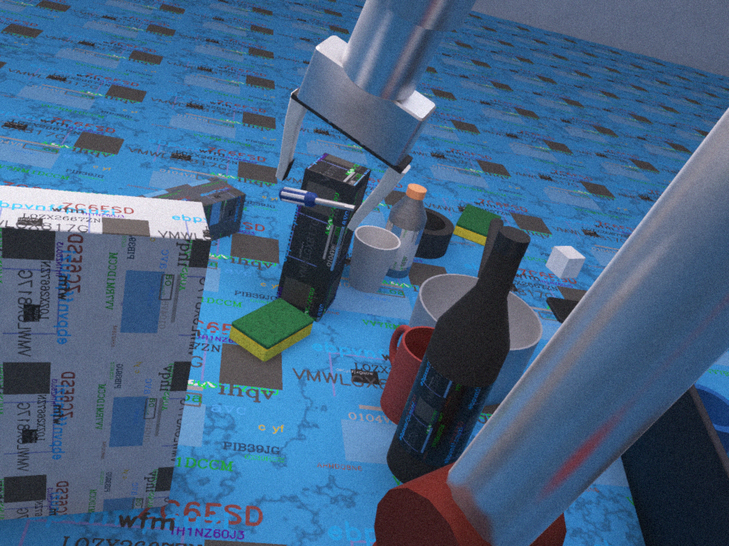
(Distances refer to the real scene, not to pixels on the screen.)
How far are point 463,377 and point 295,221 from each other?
1.131 feet

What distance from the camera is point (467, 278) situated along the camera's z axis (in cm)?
98.8

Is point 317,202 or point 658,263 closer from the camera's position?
point 658,263

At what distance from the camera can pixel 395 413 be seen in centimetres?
82.2

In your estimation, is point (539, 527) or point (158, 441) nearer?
point (539, 527)

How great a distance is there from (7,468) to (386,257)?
59.2 cm

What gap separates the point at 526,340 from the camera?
95.3 cm

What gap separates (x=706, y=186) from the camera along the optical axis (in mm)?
346

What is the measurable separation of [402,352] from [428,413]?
0.112 meters

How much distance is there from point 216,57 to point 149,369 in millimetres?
1526

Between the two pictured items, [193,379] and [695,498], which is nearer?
[695,498]

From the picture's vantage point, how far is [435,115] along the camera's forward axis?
1.973m

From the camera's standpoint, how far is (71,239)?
18.60 inches

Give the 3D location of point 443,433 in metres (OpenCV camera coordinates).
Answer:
(0.080, 0.163, 0.704)

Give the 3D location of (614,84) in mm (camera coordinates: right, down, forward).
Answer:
(1119, -842, 3106)

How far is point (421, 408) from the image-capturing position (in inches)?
27.80

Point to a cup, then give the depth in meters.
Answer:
(371, 258), 1.023 meters

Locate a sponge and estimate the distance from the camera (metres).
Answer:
[474, 224], 1.325 metres

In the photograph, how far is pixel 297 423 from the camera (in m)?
0.786
